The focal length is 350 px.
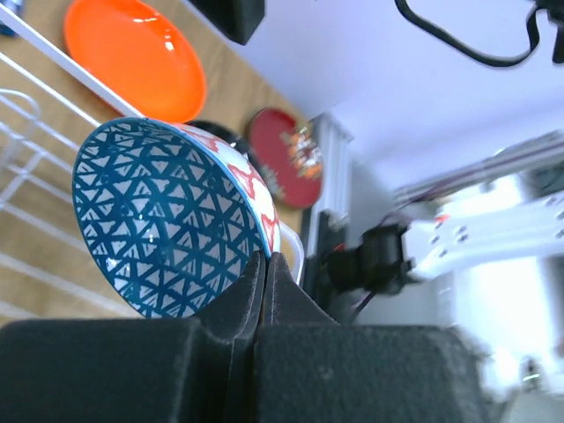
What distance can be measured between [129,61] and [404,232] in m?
0.38

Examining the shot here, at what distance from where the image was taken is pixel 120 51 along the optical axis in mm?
363

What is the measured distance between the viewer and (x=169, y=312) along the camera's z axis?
0.19 meters

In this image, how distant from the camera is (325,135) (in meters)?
0.64

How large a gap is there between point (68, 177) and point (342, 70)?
0.44m

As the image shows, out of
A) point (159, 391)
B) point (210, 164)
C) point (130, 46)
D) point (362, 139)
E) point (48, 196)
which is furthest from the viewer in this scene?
point (362, 139)

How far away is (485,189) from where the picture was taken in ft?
2.56

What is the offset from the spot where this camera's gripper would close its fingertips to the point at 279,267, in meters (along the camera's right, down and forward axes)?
(0.005, -0.001, -0.029)

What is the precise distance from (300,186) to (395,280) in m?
0.20

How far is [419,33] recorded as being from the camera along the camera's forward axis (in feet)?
1.65

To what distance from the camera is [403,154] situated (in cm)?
72.6

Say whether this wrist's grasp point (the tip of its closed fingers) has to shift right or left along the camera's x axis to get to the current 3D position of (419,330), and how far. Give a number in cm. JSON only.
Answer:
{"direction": "right", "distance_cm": 1.9}

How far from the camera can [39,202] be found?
0.28m

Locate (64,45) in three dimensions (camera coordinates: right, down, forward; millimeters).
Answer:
(-209, -162, 324)

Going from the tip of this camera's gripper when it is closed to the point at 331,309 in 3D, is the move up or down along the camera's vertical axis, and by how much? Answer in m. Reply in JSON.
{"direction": "down", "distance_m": 0.119}

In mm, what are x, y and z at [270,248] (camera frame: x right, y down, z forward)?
(-5, 13, 139)

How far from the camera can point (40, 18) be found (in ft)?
1.03

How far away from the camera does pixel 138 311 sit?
0.623ft

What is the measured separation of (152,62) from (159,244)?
0.28m

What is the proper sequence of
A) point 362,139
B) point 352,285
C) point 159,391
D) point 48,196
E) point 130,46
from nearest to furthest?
point 159,391 → point 48,196 → point 130,46 → point 352,285 → point 362,139

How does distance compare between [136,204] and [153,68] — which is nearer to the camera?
[136,204]

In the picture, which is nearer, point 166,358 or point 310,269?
point 166,358

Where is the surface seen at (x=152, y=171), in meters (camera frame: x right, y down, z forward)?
(-0.071, -0.024, 0.184)

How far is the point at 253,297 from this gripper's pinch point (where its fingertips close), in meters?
0.06

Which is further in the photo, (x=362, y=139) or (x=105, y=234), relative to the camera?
(x=362, y=139)

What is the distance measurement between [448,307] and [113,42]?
2.932ft

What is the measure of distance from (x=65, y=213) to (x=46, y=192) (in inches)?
0.87
